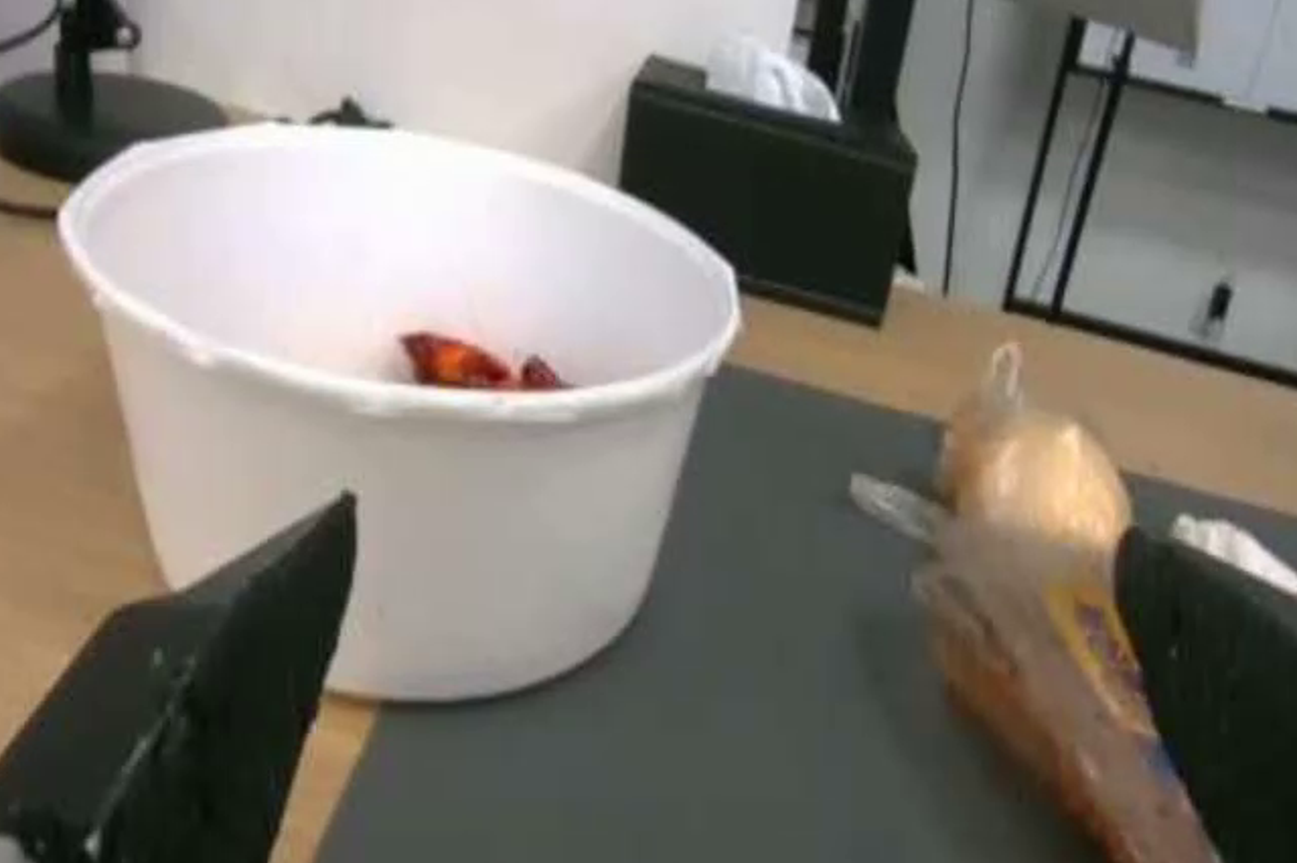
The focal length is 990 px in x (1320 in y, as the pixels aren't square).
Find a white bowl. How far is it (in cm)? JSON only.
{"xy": [262, 264], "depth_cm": 40.4}
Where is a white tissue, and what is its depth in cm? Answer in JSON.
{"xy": [748, 71], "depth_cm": 71.2}
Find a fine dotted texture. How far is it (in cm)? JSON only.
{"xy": [734, 845], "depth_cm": 30.1}
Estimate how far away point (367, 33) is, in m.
0.794
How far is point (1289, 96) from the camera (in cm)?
261.8
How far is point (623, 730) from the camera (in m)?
0.329
